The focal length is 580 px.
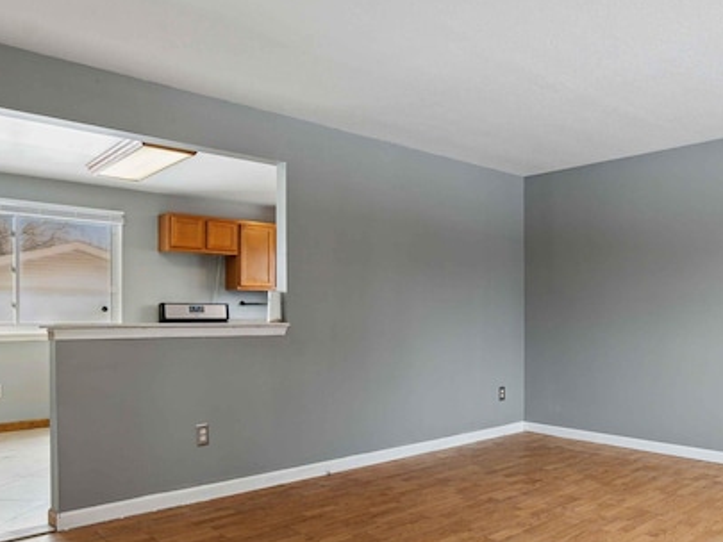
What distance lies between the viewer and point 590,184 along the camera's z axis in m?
5.04

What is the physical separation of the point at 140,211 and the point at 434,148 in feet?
11.4

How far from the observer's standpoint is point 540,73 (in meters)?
3.18

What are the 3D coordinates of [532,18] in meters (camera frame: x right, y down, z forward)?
(0.77, -1.12, 2.59)

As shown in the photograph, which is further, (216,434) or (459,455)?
(459,455)

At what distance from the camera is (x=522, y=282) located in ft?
18.0

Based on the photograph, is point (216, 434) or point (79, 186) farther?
point (79, 186)

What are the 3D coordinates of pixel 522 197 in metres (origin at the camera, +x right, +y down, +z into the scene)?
(1.57, -0.71, 5.55)

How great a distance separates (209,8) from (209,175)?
3.17m

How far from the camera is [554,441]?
193 inches

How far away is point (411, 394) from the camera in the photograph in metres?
4.58

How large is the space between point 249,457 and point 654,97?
3.39 m

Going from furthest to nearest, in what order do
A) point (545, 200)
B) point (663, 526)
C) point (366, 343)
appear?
point (545, 200) > point (366, 343) > point (663, 526)

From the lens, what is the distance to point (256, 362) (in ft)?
12.5

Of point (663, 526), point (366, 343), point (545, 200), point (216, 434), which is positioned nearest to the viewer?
point (663, 526)

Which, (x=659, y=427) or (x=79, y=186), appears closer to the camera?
(x=659, y=427)

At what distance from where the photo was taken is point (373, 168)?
14.7ft

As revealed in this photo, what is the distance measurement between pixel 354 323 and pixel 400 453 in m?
1.12

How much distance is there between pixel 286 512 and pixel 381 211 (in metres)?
2.29

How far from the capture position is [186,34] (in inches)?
114

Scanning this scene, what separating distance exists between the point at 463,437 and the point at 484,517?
1850 millimetres

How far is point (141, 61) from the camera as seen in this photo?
3.22m

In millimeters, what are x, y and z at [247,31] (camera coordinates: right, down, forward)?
(-514, -1100, 2829)
